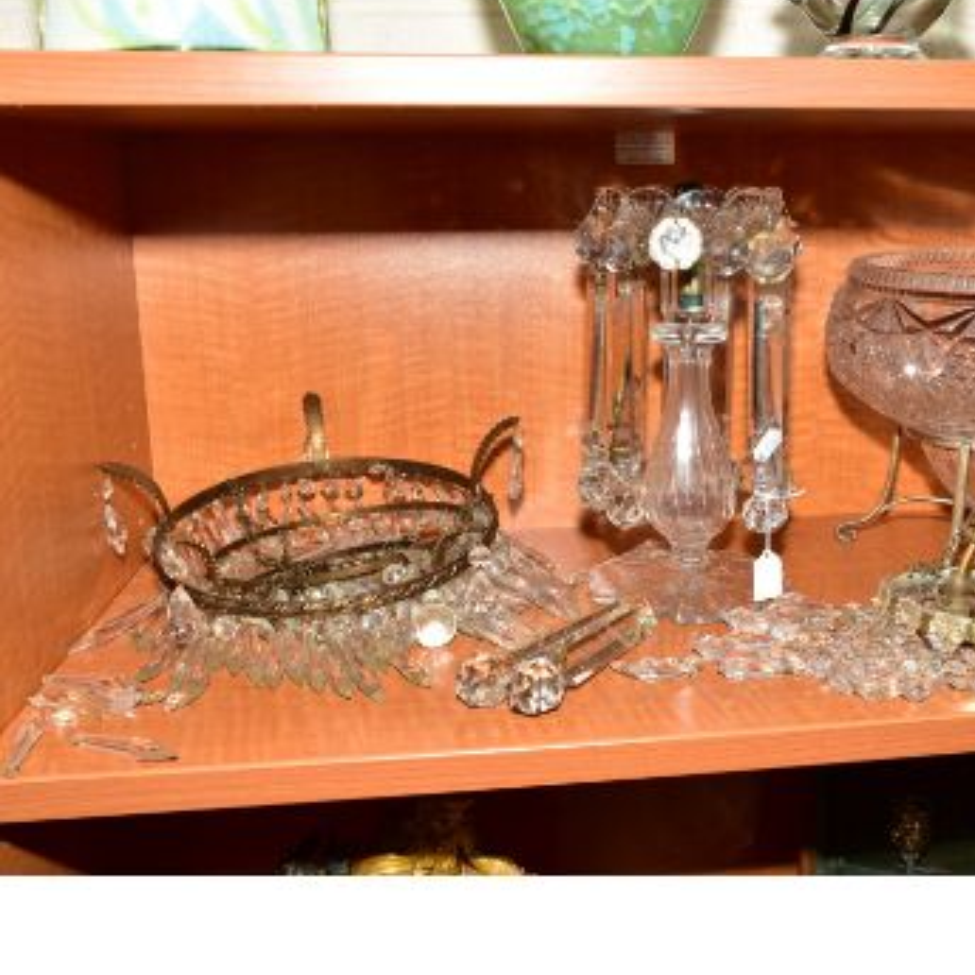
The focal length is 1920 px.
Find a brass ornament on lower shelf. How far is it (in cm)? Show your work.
Position in the image: (437, 846)
Opposite edges: (350, 863), (511, 860)
Apparent span = sqrt((511 - 350)^2 + (863 - 860)^2) = 161 px
Physical span ≈ 12.4 cm
Depth = focal length * physical span / apparent span = 1920 * 12.4 / 161 = 147.9 cm
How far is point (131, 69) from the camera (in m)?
1.159
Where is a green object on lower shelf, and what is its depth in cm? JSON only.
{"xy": [967, 817], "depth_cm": 153.0}
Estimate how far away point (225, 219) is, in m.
1.488
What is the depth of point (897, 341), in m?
1.382
